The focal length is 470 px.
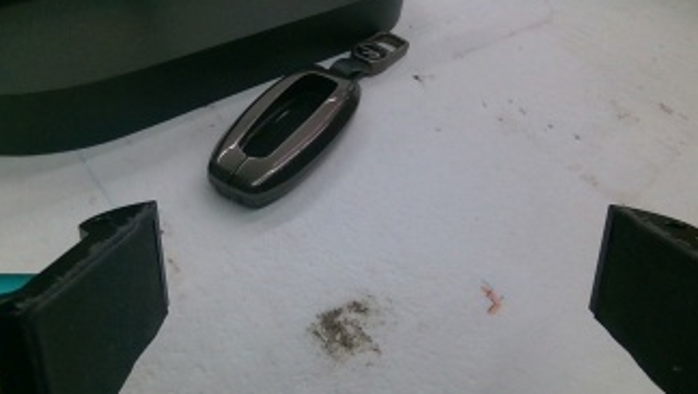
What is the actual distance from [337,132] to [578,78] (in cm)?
17.1

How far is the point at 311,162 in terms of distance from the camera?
19.4 cm

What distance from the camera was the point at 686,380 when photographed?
0.075 meters

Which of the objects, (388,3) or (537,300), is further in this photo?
(388,3)

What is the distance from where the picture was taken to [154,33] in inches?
10.10

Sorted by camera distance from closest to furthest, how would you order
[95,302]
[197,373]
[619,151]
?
1. [95,302]
2. [197,373]
3. [619,151]

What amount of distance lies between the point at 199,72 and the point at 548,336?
179mm

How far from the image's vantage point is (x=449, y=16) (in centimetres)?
32.1

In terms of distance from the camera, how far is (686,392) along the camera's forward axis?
0.245 ft

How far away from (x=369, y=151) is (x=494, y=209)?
61 millimetres

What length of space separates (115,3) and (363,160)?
7.24 inches

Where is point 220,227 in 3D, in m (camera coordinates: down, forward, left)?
(0.012, 0.179, 0.049)

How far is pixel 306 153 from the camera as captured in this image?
0.631ft

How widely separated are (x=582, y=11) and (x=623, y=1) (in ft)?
0.179

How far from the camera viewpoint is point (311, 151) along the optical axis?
0.194 m

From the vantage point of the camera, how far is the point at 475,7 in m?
0.336

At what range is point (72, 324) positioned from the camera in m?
0.062

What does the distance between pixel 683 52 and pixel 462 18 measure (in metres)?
0.157

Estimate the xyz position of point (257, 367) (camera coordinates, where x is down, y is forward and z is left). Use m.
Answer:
(0.053, 0.145, 0.029)

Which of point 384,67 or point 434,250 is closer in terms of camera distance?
point 434,250

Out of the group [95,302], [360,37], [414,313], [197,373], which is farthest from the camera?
[360,37]

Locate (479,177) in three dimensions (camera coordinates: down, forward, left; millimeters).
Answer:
(-9, 216, -59)

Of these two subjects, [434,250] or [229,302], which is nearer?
[229,302]
